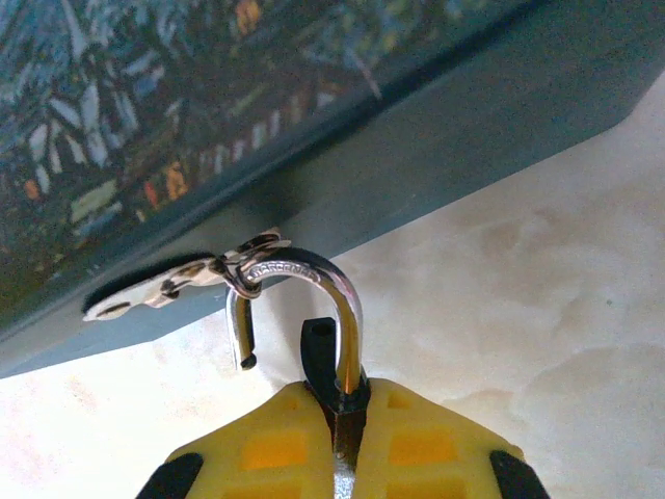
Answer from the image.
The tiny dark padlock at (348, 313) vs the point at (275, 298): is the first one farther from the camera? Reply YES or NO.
NO
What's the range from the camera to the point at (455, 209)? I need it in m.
0.102 m
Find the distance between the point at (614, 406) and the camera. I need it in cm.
8.9 cm
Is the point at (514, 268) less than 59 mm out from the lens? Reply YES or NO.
NO
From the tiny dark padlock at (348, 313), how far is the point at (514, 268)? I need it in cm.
4.5 cm
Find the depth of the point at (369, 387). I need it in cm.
8.5 cm
